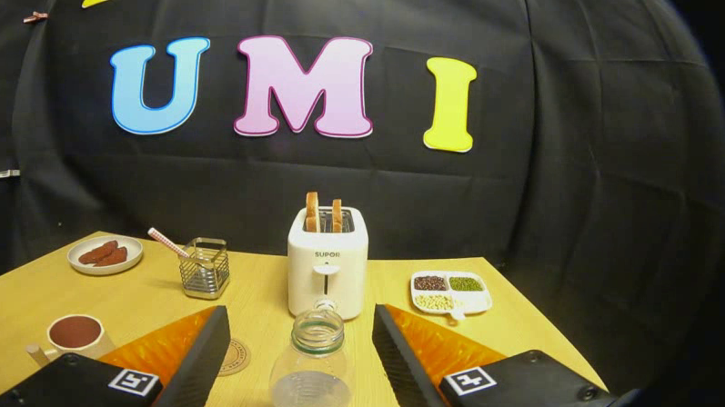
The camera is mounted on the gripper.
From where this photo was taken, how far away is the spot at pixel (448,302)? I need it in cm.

It's roughly 49.3 cm from the lens.

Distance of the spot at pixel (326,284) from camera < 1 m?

yes

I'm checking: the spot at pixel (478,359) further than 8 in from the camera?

no

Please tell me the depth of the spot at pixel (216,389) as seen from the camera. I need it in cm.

Approximately 24.4 cm.

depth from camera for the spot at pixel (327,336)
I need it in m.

Roughly 0.159 m from the viewpoint.

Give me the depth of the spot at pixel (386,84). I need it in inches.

Estimated at 27.3 in.

